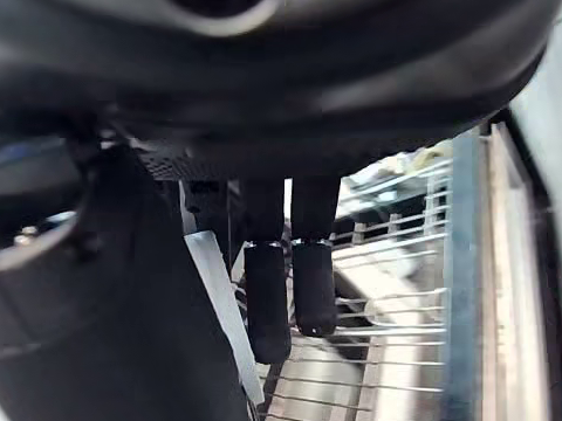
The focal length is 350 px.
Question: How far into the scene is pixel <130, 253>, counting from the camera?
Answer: It's about 5.8 centimetres away.

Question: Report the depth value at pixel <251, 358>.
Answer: About 11.6 centimetres from the camera.

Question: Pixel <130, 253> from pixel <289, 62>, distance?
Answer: approx 4.0 centimetres

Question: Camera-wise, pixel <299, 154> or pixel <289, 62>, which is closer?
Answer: Pixel <289, 62> sits closer.

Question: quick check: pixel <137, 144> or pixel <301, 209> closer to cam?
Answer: Pixel <137, 144> is nearer the lens.

